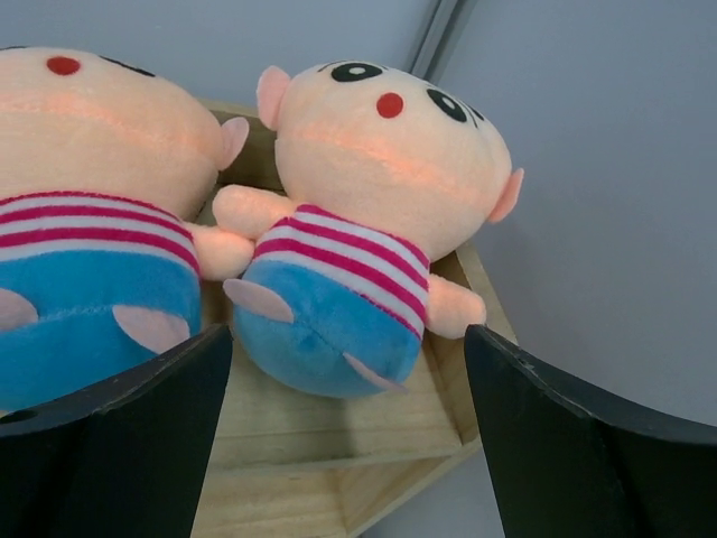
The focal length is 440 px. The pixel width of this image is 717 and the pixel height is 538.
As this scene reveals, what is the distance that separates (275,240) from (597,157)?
0.241 m

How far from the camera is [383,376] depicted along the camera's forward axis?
181mm

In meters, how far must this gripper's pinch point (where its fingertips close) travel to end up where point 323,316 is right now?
0.026

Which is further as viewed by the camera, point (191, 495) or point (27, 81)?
point (27, 81)

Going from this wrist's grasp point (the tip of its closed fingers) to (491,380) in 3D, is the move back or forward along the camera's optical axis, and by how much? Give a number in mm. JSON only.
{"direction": "back", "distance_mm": 27}

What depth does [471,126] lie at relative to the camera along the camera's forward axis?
0.628 ft

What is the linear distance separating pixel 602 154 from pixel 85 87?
0.990 ft

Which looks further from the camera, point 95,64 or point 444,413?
point 444,413

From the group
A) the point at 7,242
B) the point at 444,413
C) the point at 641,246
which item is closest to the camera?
the point at 7,242

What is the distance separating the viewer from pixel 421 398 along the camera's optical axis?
0.237 m

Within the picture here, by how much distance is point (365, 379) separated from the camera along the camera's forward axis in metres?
0.182

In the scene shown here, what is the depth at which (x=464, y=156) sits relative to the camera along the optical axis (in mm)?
186

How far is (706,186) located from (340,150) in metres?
0.213

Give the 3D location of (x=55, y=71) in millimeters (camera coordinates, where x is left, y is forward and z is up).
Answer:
(115, 165, 77)

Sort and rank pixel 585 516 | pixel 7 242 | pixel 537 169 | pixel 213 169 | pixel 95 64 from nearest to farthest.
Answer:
pixel 585 516 < pixel 7 242 < pixel 95 64 < pixel 213 169 < pixel 537 169

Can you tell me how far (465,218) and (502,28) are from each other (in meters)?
0.273

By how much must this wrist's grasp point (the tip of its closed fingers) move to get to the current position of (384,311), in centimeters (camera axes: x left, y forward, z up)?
(-1.5, 3.1, 0.4)

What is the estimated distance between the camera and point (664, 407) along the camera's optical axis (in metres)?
0.259

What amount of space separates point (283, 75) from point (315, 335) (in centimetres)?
13.0

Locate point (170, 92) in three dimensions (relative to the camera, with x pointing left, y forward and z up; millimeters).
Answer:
(84, 196, 81)

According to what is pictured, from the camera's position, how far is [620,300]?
28.6 cm

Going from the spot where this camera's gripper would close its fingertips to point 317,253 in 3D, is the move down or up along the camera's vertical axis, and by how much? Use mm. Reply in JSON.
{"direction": "up", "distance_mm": 28}

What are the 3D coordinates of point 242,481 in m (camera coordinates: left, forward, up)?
(0.101, 0.380, -0.182)

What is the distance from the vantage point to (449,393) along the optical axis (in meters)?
0.243

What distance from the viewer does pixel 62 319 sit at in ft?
0.452

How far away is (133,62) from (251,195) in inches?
12.58

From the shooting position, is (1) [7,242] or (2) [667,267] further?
(2) [667,267]
